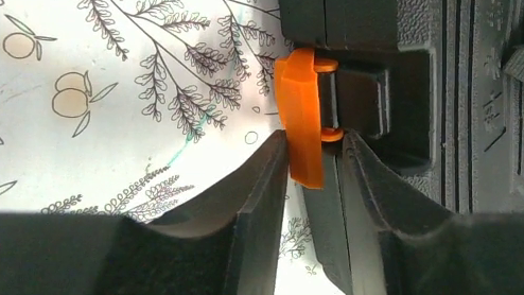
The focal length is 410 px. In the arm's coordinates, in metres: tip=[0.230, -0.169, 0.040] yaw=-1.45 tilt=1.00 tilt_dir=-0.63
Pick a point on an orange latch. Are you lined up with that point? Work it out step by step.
Orange latch: pixel (296, 89)
Where the gripper would land if lowered straight down: (313, 138)
Gap right in the picture ≈ -0.007 m
Gap up in the picture ≈ 0.019 m
Picture right, in the arm's axes = (cos(yaw), sin(yaw)) = (cos(-1.45), sin(-1.45)) = (0.121, -0.993)
Picture up, in the arm's axes = (-sin(yaw), cos(yaw)) = (0.993, 0.121)
Move = gap right · picture right + gap up · picture up = -0.007 · (0.121, -0.993) + 0.019 · (0.993, 0.121) = (0.018, 0.009) m
Goal = tip + move = (0.230, -0.169) + (0.018, 0.009) = (0.248, -0.160) m
Distance to move = √(0.018² + 0.009²) = 0.02012 m
Lined up (within 0.02 m)? 0.02012 ≥ 0.02, so no
